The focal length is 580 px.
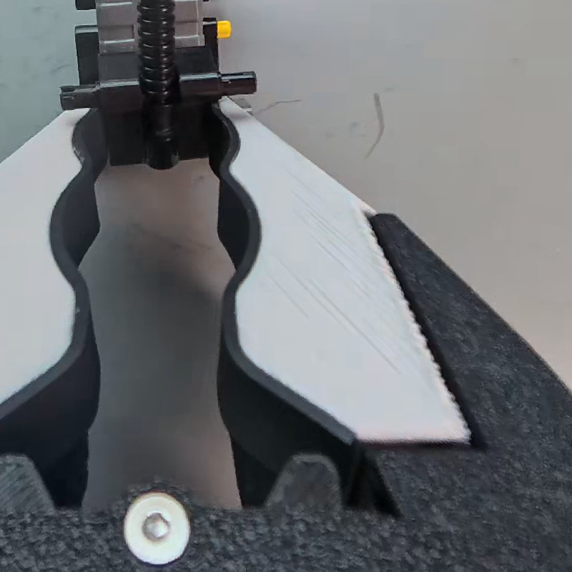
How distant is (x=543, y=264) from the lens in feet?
0.612

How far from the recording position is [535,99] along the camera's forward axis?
7.60 inches

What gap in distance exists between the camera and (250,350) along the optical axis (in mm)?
77

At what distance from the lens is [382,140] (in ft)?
0.589
